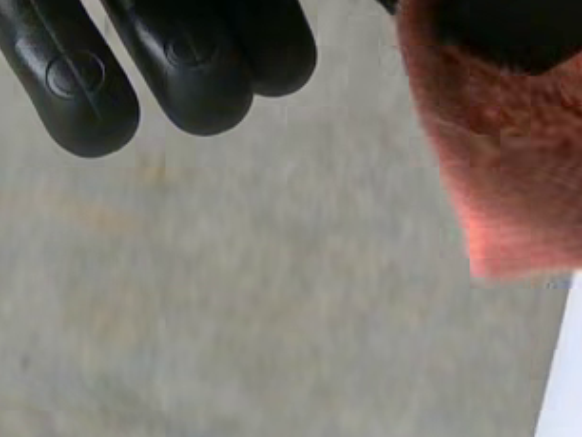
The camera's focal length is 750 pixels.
<question>More than 320 millimeters between the camera and the surface at column 217, row 348?</question>
<answer>yes</answer>
<question>Tell me how far into the scene the surface at column 276, row 200 sits, measured from the camera. Report lengths in mm.</question>
<answer>696 millimeters</answer>
<question>Where along the depth axis is the surface at column 252, row 274, counting from the camera? Report lengths in mm.</question>
<answer>694 millimeters</answer>
<question>How far is the surface at column 276, row 200 to the surface at column 217, row 405? Report lengths in mm.</question>
<answer>193 millimeters</answer>
<question>Distance, the surface at column 46, row 394 to the surface at column 174, row 417? Report lengths in mm.</question>
<answer>114 millimeters</answer>
<question>Say the depth of the surface at column 46, row 394. Report lengths in mm.</question>
<answer>678 millimeters</answer>
<question>How far is the surface at column 371, row 247 from where the picture was taken? Report lengths in mm.</question>
<answer>705 millimeters</answer>
<question>Find the distance between the surface at column 371, row 247 and the surface at column 217, row 348. Report lengths in mm.</question>
<answer>169 millimeters</answer>
